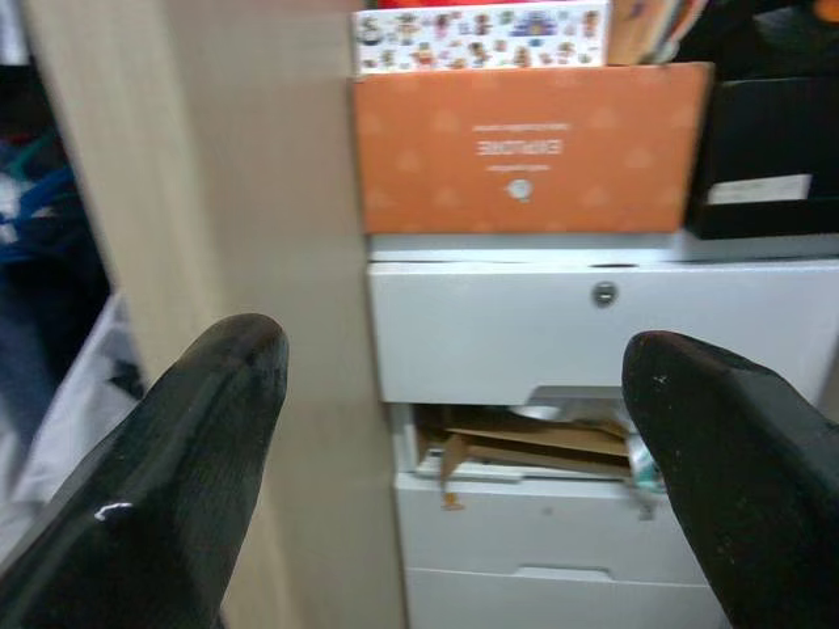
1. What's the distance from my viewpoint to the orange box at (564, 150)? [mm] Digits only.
417
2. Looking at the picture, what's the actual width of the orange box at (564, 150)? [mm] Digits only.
125
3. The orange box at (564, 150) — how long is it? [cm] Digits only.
26.4
